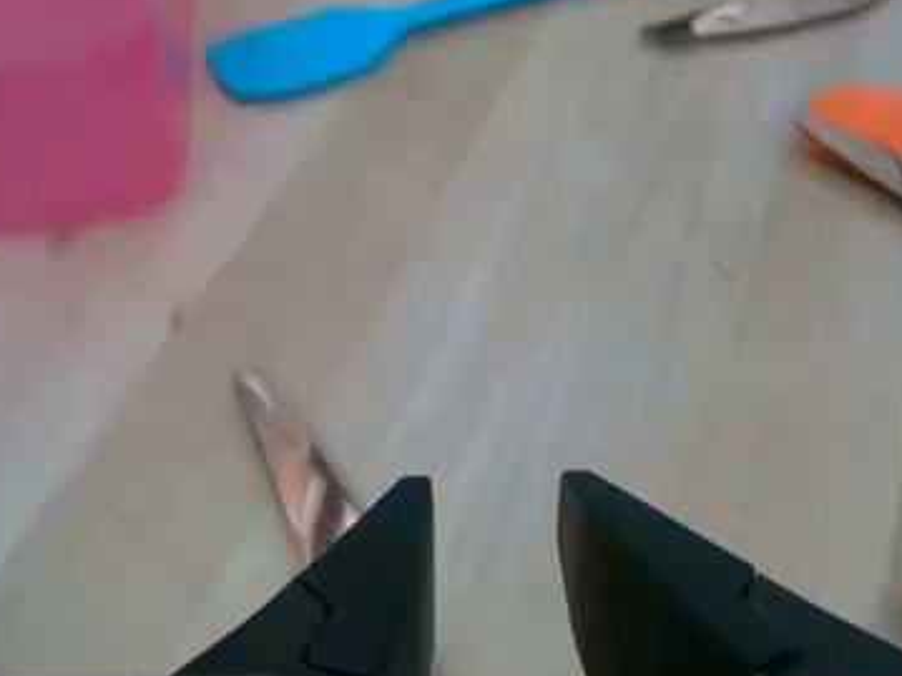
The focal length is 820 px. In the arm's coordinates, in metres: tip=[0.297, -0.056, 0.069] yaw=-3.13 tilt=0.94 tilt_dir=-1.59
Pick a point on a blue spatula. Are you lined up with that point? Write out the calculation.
Blue spatula: at (282, 61)
Spot straight below the gripper: (446, 652)
Offset right in the image ≈ -0.053 m
Offset up in the image ≈ 0.196 m
Image right, in the arm's axes = (cos(yaw), sin(yaw)) = (cos(-3.13), sin(-3.13)) = (-1.000, -0.012)
Image up, in the arm's axes = (-sin(yaw), cos(yaw)) = (0.012, -1.000)
Move = offset right * image right + offset up * image up = -0.053 * (-1.000, -0.012) + 0.196 * (0.012, -1.000) = (0.055, -0.195) m
New position = tip + move = (0.297, -0.056) + (0.055, -0.195) = (0.352, -0.251) m
Length of the move = sqrt(0.055^2 + (-0.195)^2) = 0.203 m
Lined up (within 0.02 m)? 0.203 >= 0.02, so no
